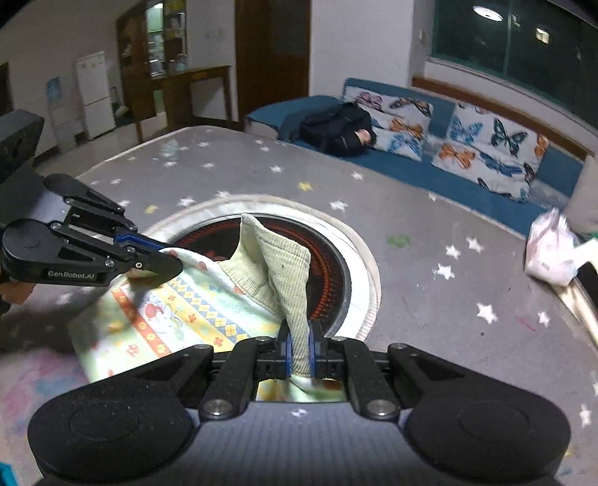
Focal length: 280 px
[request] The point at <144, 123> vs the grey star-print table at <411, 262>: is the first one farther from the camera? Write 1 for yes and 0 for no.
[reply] 1
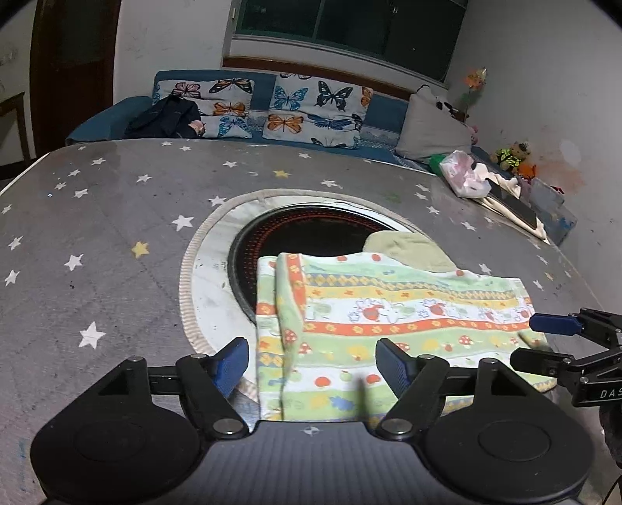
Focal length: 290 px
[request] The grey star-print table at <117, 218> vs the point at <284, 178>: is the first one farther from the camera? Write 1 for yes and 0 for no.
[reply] 0
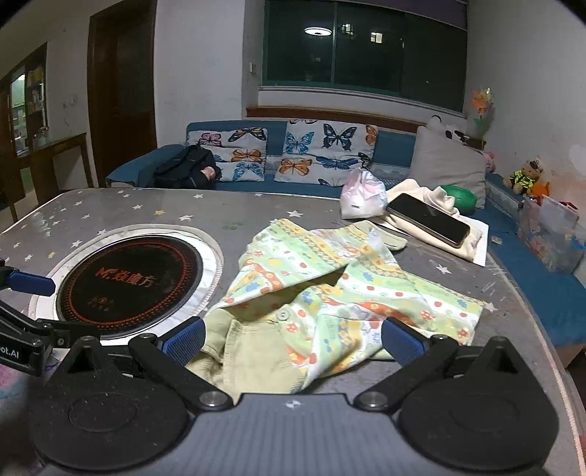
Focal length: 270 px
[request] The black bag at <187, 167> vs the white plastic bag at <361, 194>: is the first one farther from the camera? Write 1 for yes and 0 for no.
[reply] 1
